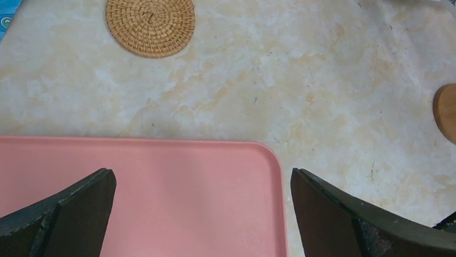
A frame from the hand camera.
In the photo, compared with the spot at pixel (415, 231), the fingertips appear higher.
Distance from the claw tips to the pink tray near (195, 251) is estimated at 0.182 m.
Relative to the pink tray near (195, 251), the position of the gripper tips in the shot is higher.
